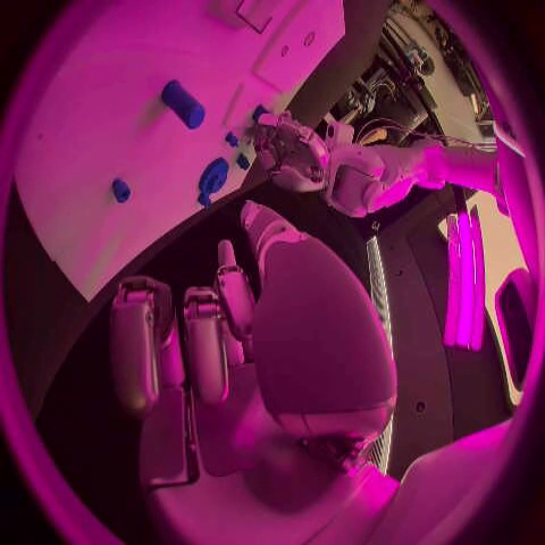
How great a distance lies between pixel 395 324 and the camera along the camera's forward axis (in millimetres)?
1300

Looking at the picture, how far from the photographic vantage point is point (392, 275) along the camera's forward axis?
1.633 meters

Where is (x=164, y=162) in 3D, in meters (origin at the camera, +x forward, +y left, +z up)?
(0.127, 0.114, 0.096)

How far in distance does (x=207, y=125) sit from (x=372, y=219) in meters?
2.679

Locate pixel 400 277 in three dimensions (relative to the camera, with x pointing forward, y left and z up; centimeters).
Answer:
(150.9, -165.8, -5.4)

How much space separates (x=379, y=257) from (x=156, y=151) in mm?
2570

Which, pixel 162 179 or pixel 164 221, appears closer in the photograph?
pixel 162 179

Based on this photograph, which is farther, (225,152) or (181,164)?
(225,152)

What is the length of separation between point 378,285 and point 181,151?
7.427 feet

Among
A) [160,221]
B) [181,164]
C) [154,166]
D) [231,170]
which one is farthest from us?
[231,170]

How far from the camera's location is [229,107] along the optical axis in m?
0.144

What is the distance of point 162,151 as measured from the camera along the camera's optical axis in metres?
0.115

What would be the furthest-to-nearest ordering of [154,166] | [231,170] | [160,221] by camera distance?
[231,170] → [160,221] → [154,166]

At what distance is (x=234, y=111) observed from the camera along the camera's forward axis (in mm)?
150

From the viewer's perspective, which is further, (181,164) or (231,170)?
(231,170)

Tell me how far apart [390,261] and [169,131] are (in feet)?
8.040

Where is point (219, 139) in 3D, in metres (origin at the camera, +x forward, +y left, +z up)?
(0.183, 0.071, 0.155)

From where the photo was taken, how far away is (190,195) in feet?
0.742

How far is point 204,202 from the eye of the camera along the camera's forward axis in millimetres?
257

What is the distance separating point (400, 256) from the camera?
164.3 cm

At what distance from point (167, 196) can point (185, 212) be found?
7.9cm

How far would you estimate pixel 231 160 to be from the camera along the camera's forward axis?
0.256m

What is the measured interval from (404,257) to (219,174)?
7.648 feet
